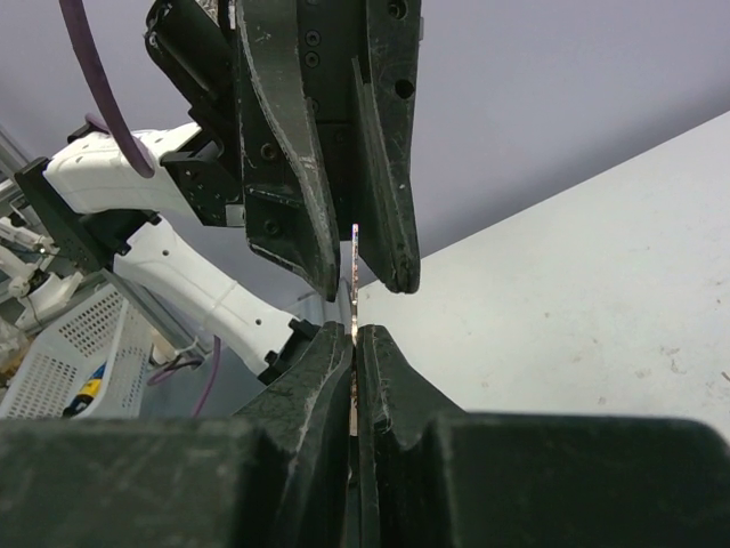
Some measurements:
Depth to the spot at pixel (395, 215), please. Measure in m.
0.16 m, roughly.
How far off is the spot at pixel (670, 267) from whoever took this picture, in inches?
Looks like 23 in.
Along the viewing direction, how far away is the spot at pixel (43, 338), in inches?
Around 38 in.
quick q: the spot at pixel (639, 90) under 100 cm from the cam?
yes
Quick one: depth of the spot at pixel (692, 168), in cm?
I'd estimate 69 cm.
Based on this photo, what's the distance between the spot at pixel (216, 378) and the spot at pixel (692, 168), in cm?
Approximately 78 cm.
